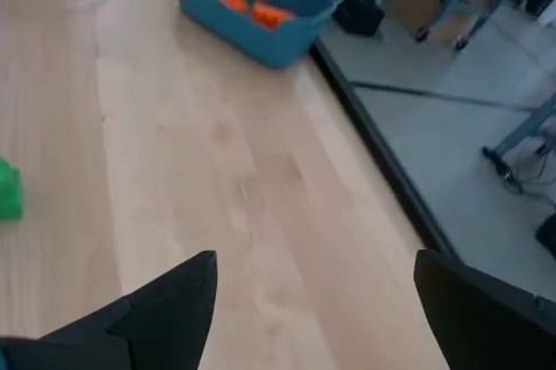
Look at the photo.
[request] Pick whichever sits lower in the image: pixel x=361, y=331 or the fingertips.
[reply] Pixel x=361, y=331.
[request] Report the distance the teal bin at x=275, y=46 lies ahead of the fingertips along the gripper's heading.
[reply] 40.1 cm.
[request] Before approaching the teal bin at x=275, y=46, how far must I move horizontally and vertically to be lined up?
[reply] Left 1.8 cm, up 8.2 cm.
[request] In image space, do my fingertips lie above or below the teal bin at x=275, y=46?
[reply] Below.
